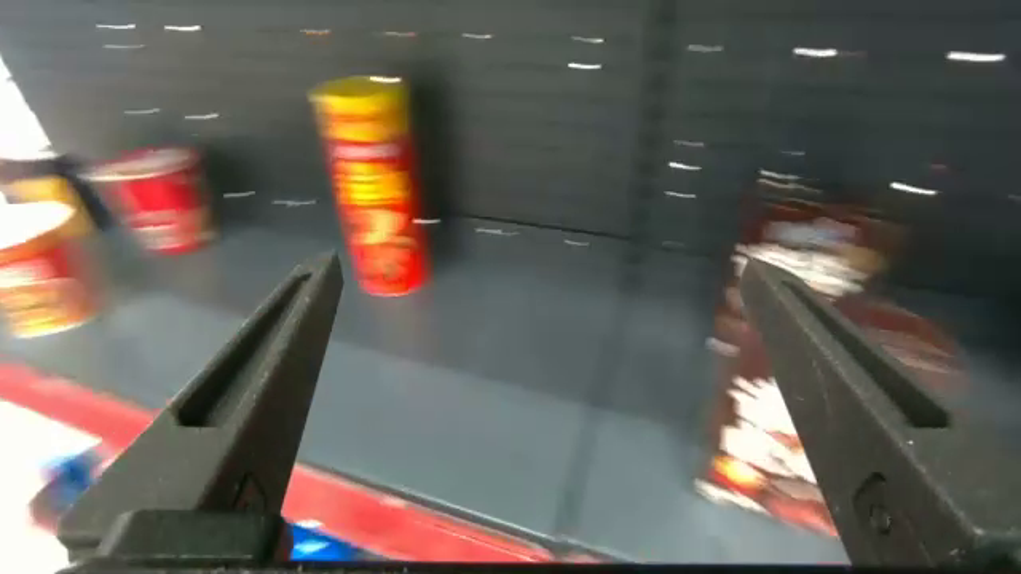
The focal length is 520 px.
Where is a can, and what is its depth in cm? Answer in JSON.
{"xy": [157, 190], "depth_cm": 56.8}
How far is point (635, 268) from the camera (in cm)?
53.4
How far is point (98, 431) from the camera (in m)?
0.442
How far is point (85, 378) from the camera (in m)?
0.445
